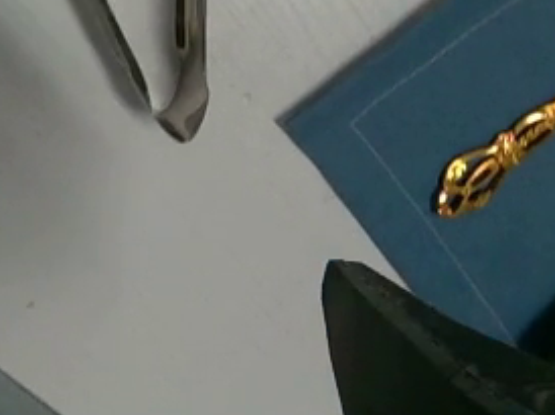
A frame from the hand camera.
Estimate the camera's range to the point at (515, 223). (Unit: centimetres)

33.4 centimetres or so.

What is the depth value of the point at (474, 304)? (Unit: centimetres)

Looks like 35.0 centimetres.

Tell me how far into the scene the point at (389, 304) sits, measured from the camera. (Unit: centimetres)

About 12.3 centimetres from the camera.

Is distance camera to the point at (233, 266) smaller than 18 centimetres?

No

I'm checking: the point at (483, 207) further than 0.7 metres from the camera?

No

